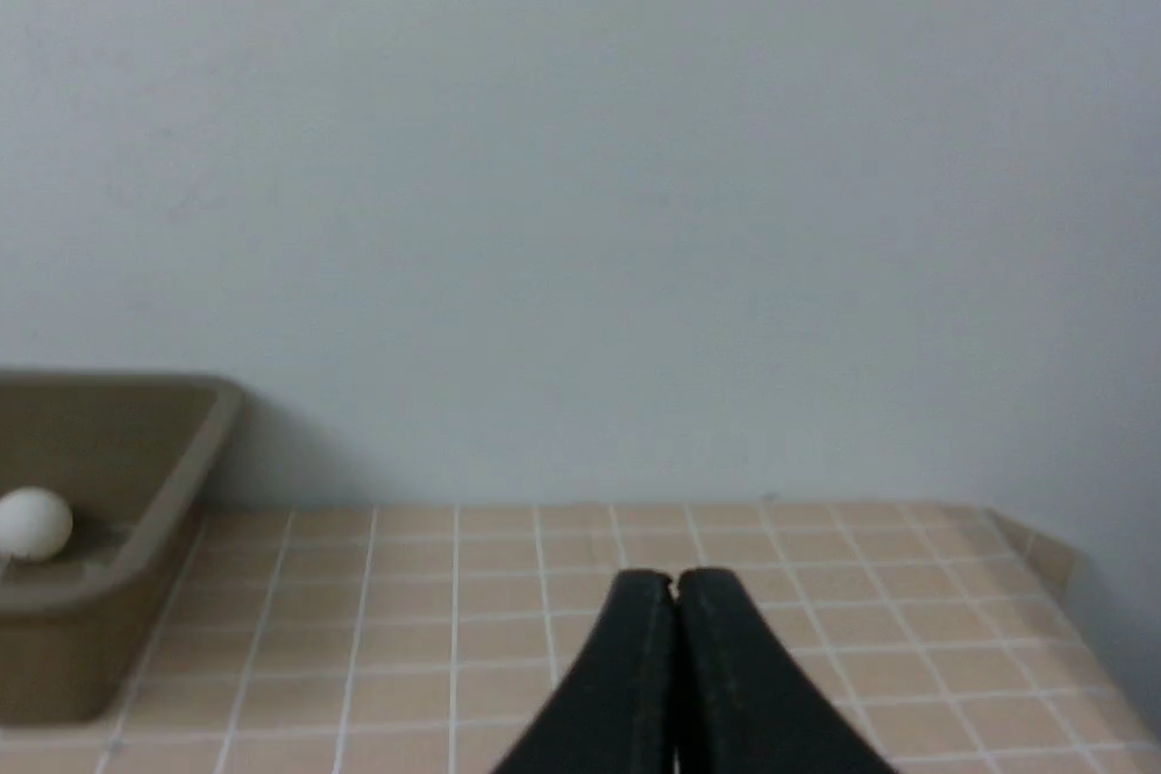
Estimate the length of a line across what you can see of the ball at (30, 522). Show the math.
True size ≈ 3.9 cm
Opposite edges: (30, 487), (30, 561)
Size in the image = 561 - 487 = 74 px
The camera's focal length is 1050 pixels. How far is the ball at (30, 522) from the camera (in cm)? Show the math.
Depth = focal length * true size / size in the image = 1050 * 3.9 / 74 = 55.3 cm
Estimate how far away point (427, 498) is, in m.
0.66
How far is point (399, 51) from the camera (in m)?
0.55
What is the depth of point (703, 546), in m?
0.63
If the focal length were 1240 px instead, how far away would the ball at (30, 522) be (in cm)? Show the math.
Depth = focal length * true size / size in the image = 1240 * 3.9 / 74 = 65.4 cm
